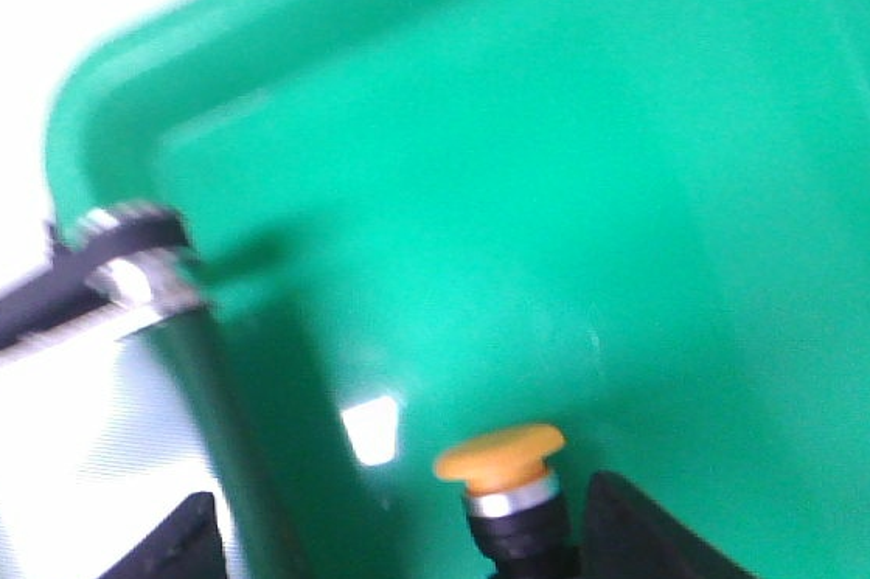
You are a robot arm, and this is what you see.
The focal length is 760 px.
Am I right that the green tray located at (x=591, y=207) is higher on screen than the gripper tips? yes
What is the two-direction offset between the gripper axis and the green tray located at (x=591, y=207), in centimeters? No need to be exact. 6 cm right and 2 cm up
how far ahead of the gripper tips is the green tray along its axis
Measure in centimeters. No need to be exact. 14 cm
